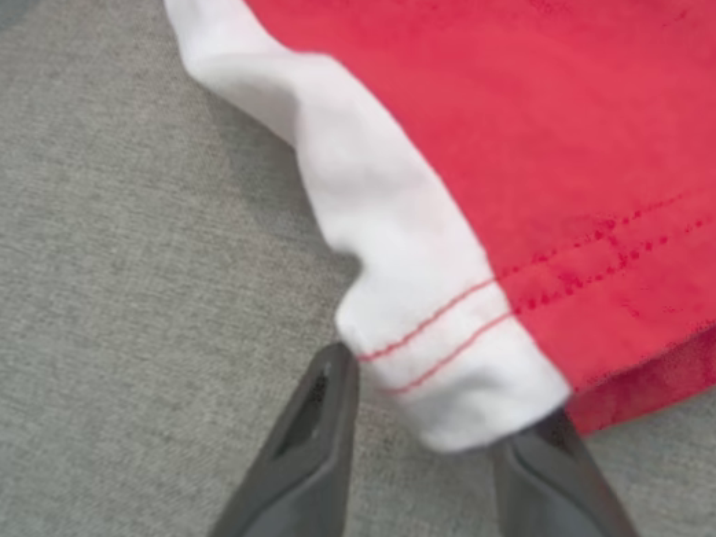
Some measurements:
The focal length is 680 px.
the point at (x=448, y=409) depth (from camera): 3.4 in
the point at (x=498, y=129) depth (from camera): 4.1 in
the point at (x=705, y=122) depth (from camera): 4.2 in
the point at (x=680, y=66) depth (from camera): 4.4 in
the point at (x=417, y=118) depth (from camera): 4.1 in
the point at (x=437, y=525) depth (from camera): 4.3 in
